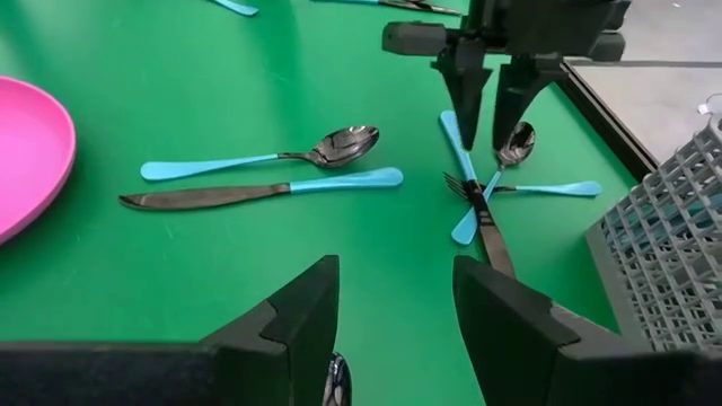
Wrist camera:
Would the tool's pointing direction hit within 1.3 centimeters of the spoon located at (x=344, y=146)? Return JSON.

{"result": false}

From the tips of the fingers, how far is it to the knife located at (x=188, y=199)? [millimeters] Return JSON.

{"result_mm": 233}

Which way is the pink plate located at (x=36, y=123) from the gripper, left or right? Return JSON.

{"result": "left"}

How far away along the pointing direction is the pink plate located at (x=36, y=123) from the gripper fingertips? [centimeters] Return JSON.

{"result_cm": 20.2}

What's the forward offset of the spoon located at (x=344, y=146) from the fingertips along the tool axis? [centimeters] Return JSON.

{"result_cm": 22.6}

